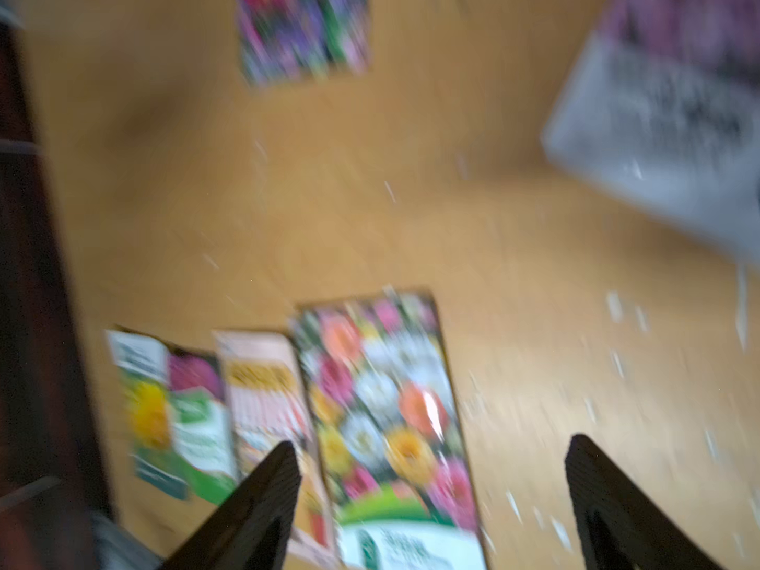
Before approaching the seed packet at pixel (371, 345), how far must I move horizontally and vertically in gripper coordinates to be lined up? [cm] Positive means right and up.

(-3.5, -5.8)

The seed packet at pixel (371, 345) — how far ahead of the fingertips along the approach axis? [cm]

11.2

